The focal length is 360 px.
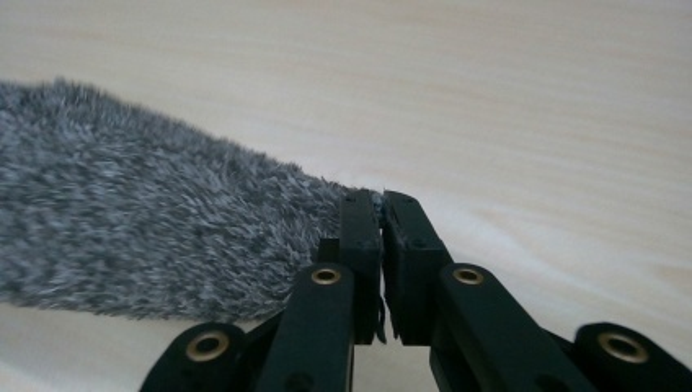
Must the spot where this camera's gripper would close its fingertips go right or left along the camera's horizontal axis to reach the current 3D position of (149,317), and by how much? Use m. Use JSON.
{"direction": "left", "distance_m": 0.102}

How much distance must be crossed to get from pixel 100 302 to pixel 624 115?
311 mm

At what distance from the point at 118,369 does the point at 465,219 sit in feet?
0.599

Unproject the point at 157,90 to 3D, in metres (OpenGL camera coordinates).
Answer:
(-0.135, 0.075, -0.253)

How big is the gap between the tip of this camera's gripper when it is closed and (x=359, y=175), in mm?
96

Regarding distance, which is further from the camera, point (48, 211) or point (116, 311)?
point (48, 211)

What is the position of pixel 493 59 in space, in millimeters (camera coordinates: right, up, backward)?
(105, 96, -250)

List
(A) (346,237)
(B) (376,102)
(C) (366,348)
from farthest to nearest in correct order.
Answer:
(B) (376,102) > (C) (366,348) > (A) (346,237)

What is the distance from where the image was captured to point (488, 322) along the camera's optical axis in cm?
5.9

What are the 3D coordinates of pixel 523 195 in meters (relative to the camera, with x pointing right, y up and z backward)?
(0.097, 0.000, -0.194)

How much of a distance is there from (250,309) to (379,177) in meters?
0.100

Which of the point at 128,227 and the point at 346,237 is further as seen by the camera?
the point at 128,227

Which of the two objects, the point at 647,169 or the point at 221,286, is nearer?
the point at 221,286

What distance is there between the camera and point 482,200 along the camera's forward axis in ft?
0.636

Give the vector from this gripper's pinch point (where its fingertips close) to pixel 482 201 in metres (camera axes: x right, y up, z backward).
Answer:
(0.066, 0.003, -0.081)

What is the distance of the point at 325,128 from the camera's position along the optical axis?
0.741 ft

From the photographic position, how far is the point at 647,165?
0.200 meters

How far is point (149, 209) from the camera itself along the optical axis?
18.4 cm

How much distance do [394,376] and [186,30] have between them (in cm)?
29.3

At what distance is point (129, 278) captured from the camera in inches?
6.64

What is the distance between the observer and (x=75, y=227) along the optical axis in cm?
18.3

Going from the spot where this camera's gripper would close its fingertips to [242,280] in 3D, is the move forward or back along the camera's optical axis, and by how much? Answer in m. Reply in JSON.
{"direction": "forward", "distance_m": 0.050}

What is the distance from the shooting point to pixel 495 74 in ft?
0.795

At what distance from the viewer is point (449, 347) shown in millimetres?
72

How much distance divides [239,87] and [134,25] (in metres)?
0.130

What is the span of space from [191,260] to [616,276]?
204 mm

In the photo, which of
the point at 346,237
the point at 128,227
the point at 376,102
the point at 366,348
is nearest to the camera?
the point at 346,237
